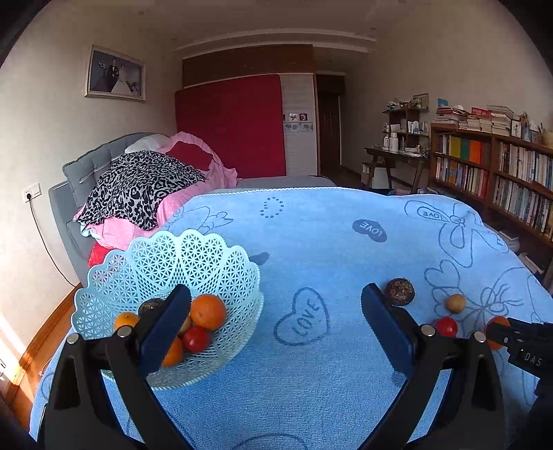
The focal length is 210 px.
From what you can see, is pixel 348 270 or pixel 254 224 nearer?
pixel 348 270

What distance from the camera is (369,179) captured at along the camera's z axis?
3.004m

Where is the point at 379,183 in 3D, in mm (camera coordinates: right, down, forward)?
(1611, -670, 2934)

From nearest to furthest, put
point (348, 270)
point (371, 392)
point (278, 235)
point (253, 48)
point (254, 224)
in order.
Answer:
point (371, 392) < point (348, 270) < point (278, 235) < point (254, 224) < point (253, 48)

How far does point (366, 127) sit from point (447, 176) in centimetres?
253.1

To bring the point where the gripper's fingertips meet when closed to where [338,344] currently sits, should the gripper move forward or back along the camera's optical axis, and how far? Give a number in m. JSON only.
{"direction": "forward", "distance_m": 0.049}

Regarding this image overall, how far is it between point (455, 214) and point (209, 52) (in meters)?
4.245

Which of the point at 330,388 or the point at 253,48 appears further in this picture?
the point at 253,48

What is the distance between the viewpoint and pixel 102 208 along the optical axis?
1.063 m

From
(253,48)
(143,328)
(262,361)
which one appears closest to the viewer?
(143,328)

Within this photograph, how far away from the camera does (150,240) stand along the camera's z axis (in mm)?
257

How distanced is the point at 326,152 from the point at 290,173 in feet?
6.815

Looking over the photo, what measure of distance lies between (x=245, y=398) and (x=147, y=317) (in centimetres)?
12.5

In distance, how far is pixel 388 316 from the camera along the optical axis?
77 mm

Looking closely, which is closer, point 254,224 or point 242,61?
point 254,224

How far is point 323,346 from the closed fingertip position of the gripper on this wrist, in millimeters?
107

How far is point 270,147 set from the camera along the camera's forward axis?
10.777 ft

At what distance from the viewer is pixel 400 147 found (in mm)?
2294

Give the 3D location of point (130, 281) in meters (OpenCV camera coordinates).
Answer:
(-0.190, 0.072, 0.227)

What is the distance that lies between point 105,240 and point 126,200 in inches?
14.23

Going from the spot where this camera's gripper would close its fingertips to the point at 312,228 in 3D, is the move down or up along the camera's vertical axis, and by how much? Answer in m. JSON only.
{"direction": "up", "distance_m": 0.031}

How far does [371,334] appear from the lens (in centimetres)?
18.4

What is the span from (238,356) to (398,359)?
157mm

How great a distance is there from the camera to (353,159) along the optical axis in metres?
4.488

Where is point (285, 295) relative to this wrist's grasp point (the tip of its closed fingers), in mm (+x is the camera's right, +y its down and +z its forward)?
(13, 47, 115)

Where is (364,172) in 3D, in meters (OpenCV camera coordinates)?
(1.491, -0.903, 3.230)

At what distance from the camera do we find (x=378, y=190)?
295.8cm
